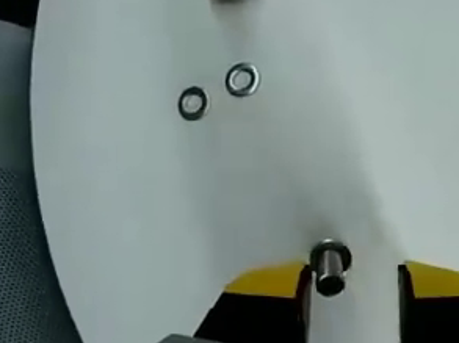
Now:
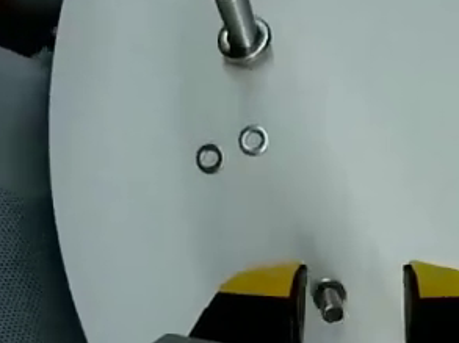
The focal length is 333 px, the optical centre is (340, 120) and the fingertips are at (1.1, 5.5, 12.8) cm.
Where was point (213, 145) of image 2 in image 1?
[198, 89]
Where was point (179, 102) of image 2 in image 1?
[162, 45]
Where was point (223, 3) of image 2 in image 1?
out of view
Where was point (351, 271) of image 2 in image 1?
[356, 228]
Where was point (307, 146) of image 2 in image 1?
[304, 84]
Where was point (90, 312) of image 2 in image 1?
[76, 289]
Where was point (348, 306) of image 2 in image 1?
[352, 274]
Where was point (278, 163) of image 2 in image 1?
[270, 107]
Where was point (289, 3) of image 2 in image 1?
out of view
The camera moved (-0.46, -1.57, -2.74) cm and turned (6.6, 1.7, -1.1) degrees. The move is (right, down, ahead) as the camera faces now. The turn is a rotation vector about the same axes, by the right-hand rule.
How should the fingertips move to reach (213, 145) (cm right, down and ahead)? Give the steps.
Same point in image 1: (198, 89)
Lens distortion: too large to triangulate
Depth ~ 20.2 cm
Right of the camera ~ -8.2 cm
Down from the camera ~ 1.7 cm
Offset = (right, down, depth) - fingertips = (-8.2, 1.7, 20.2) - (1.1, 5.5, 12.8) = (-9.3, -3.8, 7.4) cm
Is that point where the fingertips would close? no
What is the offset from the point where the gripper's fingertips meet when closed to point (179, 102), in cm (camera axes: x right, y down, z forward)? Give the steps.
Same point in image 1: (162, 45)
Lens distortion: too large to triangulate
Depth ~ 21.2 cm
Right of the camera ~ -11.3 cm
Down from the camera ~ -1.2 cm
Offset = (right, down, depth) - fingertips = (-11.3, -1.2, 21.2) - (1.1, 5.5, 12.8) = (-12.4, -6.7, 8.4) cm
Is that point where the fingertips would close? no
